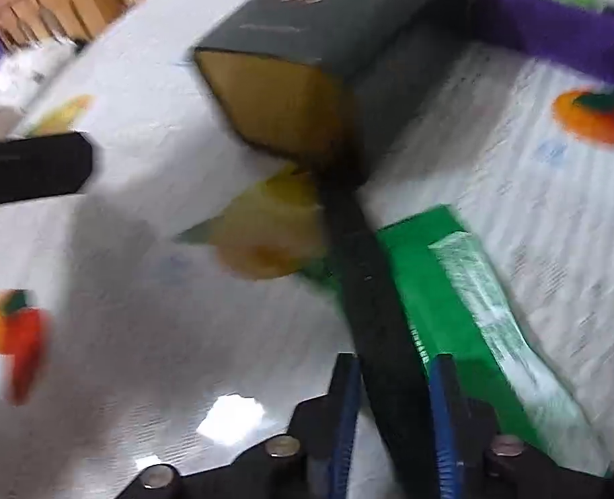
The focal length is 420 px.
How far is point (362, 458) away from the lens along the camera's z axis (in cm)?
11.7

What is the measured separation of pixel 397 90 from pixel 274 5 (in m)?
0.061

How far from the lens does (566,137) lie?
151mm

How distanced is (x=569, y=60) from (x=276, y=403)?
8.17 inches

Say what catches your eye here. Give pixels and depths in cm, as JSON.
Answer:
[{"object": "green packet", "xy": [452, 315], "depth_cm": 12.8}, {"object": "long black bar", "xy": [380, 302], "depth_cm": 13.4}]

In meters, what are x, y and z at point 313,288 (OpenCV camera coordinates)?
(0.002, 0.014, 0.150)

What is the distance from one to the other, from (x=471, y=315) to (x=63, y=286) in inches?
7.79

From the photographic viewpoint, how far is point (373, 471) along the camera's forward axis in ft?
0.373

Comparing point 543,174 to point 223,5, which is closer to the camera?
point 543,174

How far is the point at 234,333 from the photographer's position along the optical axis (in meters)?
0.151

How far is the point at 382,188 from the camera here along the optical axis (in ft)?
0.537

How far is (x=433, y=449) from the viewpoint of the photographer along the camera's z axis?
108mm

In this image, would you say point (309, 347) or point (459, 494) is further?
point (309, 347)

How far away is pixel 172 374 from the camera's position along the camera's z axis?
150 millimetres

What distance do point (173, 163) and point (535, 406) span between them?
19.9cm

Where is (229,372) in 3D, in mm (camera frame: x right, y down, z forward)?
(-29, 44, 144)

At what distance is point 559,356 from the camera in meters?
0.112
